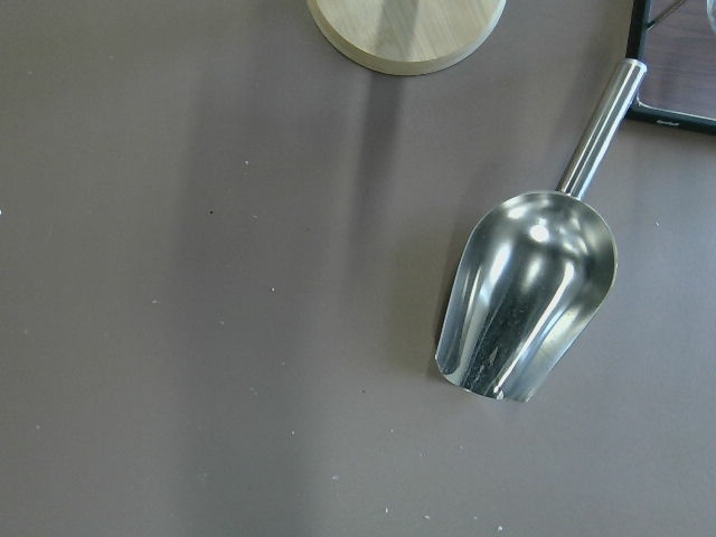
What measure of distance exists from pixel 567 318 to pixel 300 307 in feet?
0.60

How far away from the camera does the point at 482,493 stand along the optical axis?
0.37 metres

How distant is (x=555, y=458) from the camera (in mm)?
372

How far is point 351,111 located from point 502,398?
9.12 inches

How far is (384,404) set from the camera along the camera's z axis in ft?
1.22

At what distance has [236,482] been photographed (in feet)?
1.20

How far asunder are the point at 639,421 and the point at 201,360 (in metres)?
0.32

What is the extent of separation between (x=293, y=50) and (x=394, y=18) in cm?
7.6

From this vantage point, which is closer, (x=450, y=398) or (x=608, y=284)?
(x=608, y=284)

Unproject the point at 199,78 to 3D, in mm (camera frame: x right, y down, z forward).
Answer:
(-116, -137, 377)

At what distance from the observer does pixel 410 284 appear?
1.230 feet

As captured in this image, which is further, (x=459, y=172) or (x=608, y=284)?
(x=459, y=172)

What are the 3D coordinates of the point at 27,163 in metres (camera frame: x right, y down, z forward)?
(-0.239, -0.074, 0.371)

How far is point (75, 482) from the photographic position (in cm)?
36.2

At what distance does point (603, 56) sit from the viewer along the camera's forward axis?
386 millimetres

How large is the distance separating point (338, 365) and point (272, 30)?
249 mm

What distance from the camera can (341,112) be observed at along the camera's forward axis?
0.38 m

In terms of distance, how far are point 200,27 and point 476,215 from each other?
0.24 meters

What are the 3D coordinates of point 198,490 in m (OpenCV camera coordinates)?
(-0.113, 0.158, 0.364)

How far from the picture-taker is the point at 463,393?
14.66 inches
